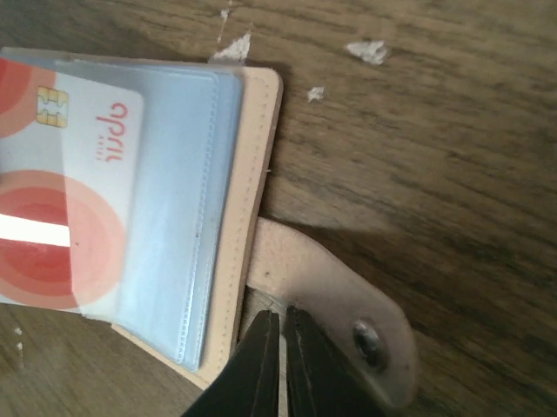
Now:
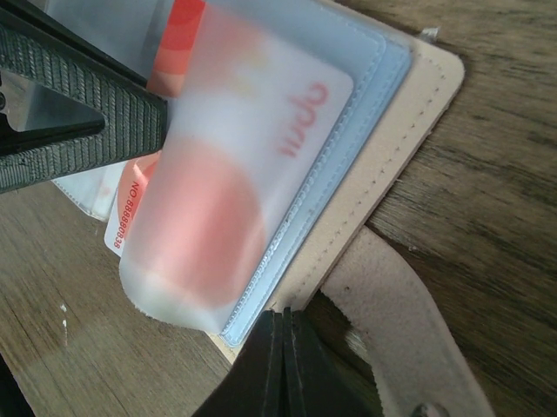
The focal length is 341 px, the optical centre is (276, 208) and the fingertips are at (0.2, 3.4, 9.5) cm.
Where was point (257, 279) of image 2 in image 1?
[191, 297]
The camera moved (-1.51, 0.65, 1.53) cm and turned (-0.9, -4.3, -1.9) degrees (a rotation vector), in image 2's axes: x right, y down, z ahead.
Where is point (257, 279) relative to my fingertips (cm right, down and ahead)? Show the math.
Match in image 1: (191, 297)
Lens distortion: small
Without the rotation = (191, 297) rotated by (0.9, 4.3, 1.9) degrees = (215, 288)
Parallax in x = 215 − 257 = -42 px
Pixels from centre = 215 − 276 = -61 px
Depth = (focal length × move right − pixels from centre × move ahead) ÷ parallax = (341 × (-1.51) − (-61) × 1.53) ÷ (-42) = (-514.91 − (-93.33)) ÷ (-42) = -421.58 ÷ (-42) = 10.0 cm
Right of the camera = (x − centre x) × depth ÷ focal length = (257 − 276) × 10.0 ÷ 341 = -0.6 cm
Down from the camera = (y − centre y) × depth ÷ focal length = (279 − 208) × 10.0 ÷ 341 = 2.1 cm
From the fingertips = (right, down, depth) − fingertips = (-0.6, 2.1, 10.0) − (0.2, 3.4, 9.5) = (-0.8, -1.3, 0.5) cm
Would the fingertips close on that exact spot? maybe
